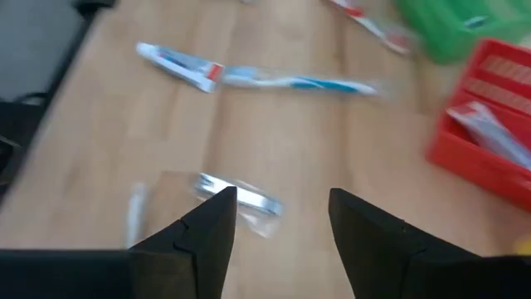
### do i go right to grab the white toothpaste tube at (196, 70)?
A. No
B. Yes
A

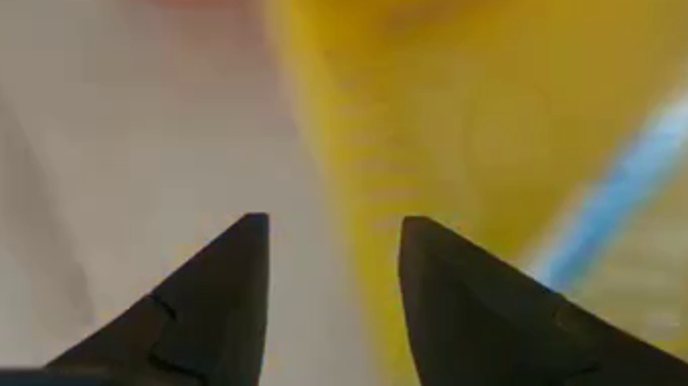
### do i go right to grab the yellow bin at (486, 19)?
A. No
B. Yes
B

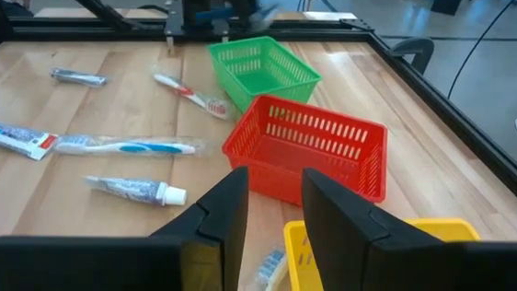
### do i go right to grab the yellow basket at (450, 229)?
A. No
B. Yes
B

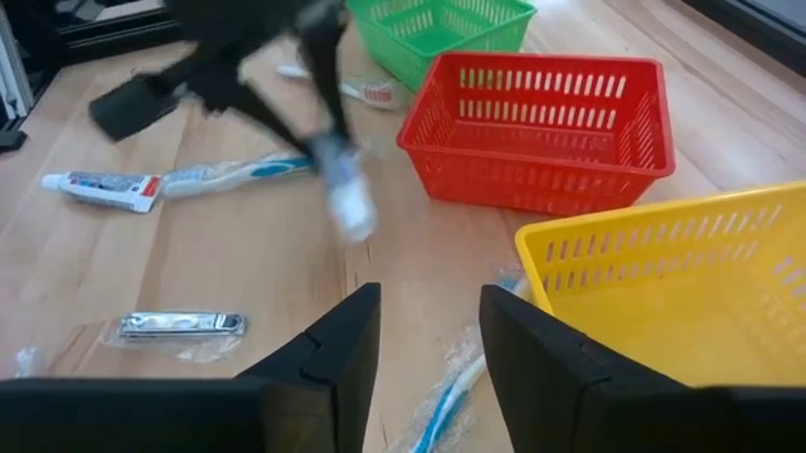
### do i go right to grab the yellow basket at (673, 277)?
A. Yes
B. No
A

